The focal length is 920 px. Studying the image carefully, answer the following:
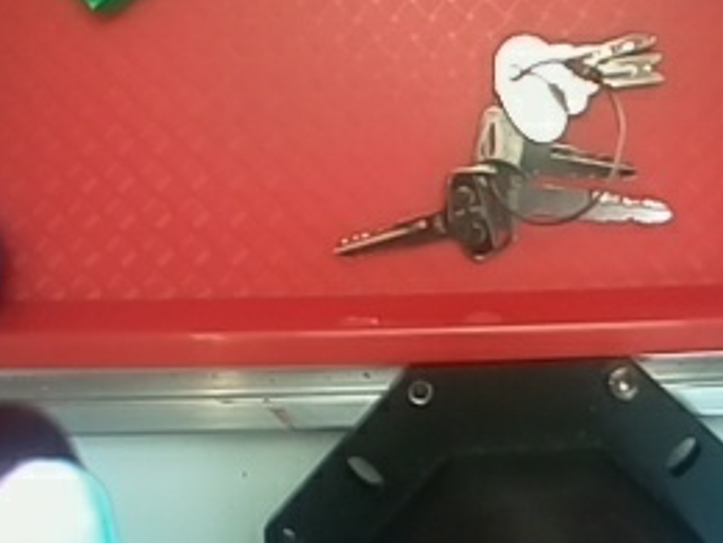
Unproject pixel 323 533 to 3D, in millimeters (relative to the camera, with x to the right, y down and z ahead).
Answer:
(-11, 74, 272)

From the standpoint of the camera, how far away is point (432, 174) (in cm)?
27.9

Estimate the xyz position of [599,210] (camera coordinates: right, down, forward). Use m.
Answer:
(0.072, -0.018, 0.277)

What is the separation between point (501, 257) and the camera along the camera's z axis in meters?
0.28

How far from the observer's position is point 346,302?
28.3cm

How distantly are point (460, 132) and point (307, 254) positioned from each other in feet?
0.20

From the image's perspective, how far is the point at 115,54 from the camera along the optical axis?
0.28 meters

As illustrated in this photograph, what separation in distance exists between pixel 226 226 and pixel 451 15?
0.309 ft

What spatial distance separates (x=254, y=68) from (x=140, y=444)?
0.12m

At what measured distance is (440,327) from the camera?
273 millimetres

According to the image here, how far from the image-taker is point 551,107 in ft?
0.90

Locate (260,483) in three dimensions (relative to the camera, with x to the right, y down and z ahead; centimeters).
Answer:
(-3.1, 6.4, 29.4)

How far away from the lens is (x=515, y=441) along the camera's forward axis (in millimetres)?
264

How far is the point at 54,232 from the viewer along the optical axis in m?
0.29

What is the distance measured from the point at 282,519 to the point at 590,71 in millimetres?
159

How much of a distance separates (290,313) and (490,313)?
0.06 metres

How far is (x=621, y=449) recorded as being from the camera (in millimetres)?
261

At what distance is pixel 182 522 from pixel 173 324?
6.3cm
